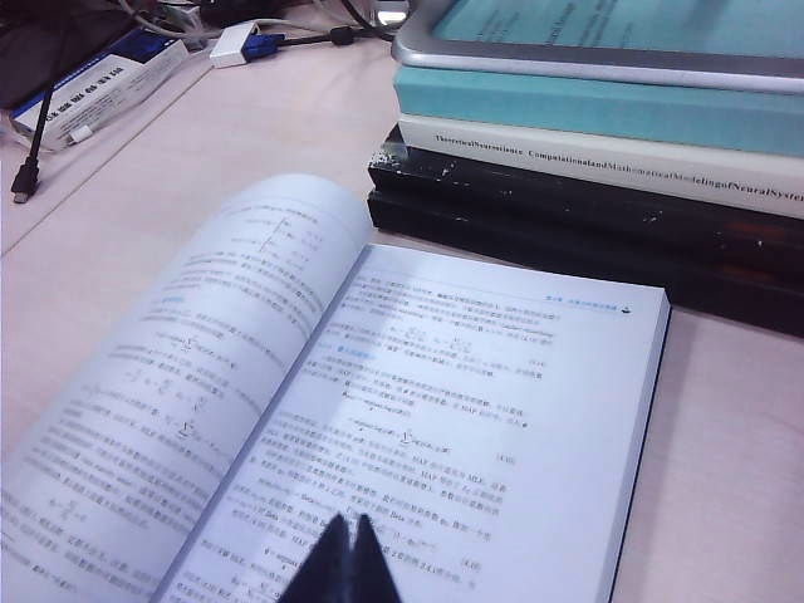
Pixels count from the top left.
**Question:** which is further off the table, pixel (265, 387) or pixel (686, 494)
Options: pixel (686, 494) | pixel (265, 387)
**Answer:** pixel (265, 387)

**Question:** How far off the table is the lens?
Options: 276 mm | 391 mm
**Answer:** 276 mm

